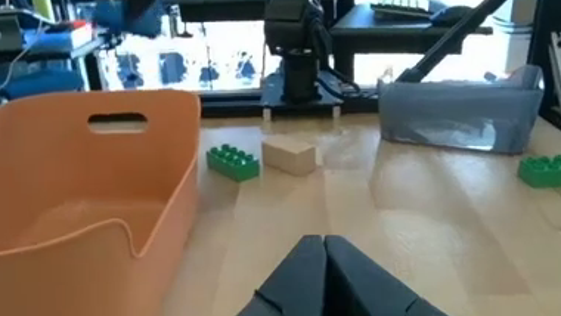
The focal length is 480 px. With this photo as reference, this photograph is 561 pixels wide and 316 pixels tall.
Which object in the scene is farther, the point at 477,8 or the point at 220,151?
the point at 477,8

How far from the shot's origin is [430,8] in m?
1.194

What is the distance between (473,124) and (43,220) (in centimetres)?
50.2

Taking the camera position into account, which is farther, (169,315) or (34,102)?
(34,102)

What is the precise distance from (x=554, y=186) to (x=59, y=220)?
52.0cm

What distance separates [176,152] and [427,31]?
0.807 metres

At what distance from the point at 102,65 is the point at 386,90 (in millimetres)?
2068

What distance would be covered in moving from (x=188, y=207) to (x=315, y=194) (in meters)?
0.157

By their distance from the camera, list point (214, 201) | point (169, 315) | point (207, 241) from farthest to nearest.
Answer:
point (214, 201), point (207, 241), point (169, 315)

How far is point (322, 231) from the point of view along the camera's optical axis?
1.484ft

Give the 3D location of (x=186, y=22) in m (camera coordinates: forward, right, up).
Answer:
(1.261, -0.246, 0.353)

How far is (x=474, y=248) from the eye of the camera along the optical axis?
1.362ft

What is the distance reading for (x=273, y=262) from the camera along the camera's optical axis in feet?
1.341

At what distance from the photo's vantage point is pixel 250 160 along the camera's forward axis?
0.568m

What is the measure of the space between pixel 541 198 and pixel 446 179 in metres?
0.098

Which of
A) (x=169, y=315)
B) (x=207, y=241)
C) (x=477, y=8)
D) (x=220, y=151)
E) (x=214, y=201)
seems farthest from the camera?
(x=477, y=8)

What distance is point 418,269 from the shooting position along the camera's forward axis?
39.1cm

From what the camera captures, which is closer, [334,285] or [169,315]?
[334,285]

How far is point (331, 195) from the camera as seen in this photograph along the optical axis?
0.517 metres

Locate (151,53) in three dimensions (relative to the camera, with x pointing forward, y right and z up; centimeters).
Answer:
(333.6, -89.8, 72.0)

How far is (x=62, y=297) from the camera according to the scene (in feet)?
0.806

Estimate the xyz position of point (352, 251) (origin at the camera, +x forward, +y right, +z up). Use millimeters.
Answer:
(95, 14, -19)

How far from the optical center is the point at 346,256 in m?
0.092
